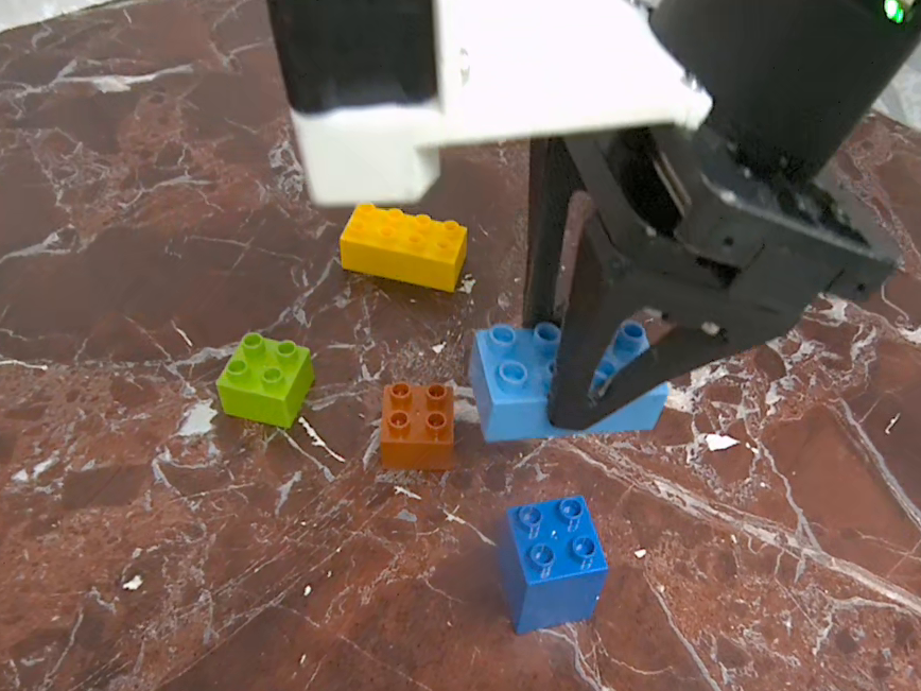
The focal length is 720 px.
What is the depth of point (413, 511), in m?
0.31
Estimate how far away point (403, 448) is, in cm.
31.4
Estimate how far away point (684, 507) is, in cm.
33.1
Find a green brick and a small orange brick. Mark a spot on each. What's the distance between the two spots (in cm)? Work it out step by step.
Green brick: pixel (266, 378), depth ~ 31.5 cm
Small orange brick: pixel (415, 404), depth ~ 32.4 cm
Offset in the image plane ~ 6.5 cm
Depth offset = 32.4 - 31.5 = 0.9 cm
Straight-line distance = sqrt(offset in the image plane**2 + depth offset**2) = sqrt(6.5**2 + 0.9**2) = 6.6 cm
